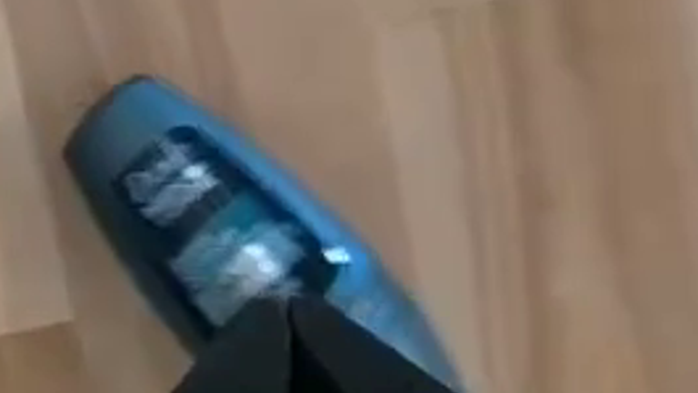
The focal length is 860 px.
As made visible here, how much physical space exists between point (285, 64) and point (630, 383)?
0.116m

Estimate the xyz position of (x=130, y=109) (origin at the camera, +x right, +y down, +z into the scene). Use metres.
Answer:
(-0.049, -0.019, 0.186)

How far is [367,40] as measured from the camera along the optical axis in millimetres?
210

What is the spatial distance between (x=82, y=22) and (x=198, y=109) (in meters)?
0.042

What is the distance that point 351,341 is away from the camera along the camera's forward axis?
9.2cm

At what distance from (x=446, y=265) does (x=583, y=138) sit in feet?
0.147

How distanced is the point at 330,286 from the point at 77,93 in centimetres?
8.1

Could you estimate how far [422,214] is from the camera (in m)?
0.216

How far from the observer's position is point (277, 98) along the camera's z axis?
0.209m

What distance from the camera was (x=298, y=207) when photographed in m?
0.178

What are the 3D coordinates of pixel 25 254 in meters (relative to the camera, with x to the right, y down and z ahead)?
(-0.081, 0.015, 0.205)

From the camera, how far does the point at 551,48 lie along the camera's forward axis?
0.215m

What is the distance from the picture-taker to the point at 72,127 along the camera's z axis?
0.204 m

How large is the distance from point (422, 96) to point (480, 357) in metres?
0.066

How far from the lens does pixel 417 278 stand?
217 millimetres

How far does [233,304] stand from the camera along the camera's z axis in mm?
174

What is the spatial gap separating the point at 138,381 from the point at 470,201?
3.69 inches

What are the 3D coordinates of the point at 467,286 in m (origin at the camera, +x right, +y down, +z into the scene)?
(0.028, 0.022, 0.219)
